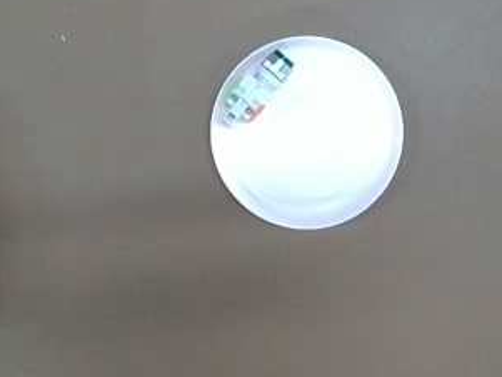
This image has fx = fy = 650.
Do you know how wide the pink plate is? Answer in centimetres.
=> 18.6 cm
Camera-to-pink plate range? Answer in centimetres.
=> 63.6 cm
